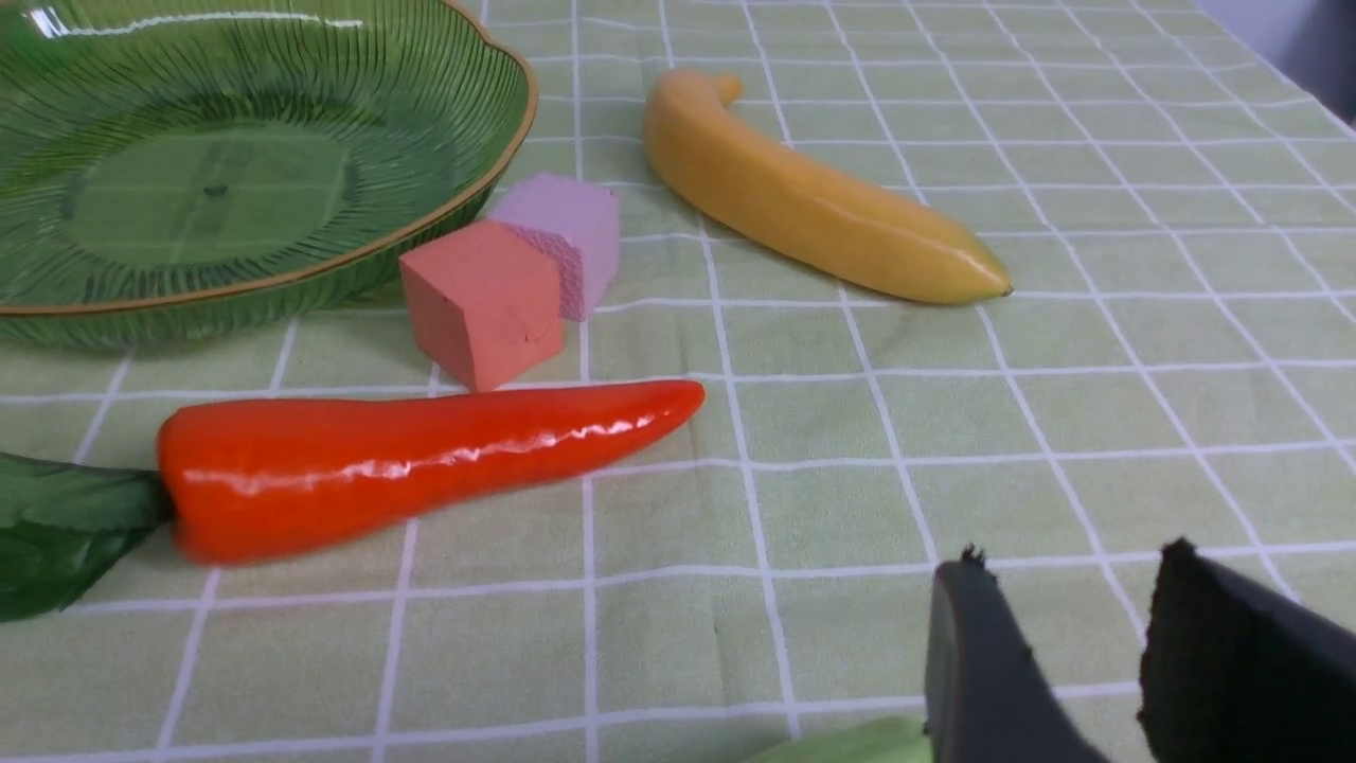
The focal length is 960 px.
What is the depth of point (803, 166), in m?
0.350
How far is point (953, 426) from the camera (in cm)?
29.6
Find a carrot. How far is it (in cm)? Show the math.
Pixel: (293, 475)
Edge pixels: (167, 489), (658, 440)
Size in pixels = sqrt((658 - 167)^2 + (489 - 440)^2) = 493 px
Actual size: about 12.5 cm
Distance = focal length * actual size / size in pixels = 960 * 12.5 / 493 = 24.3 cm
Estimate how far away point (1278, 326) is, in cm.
33.2
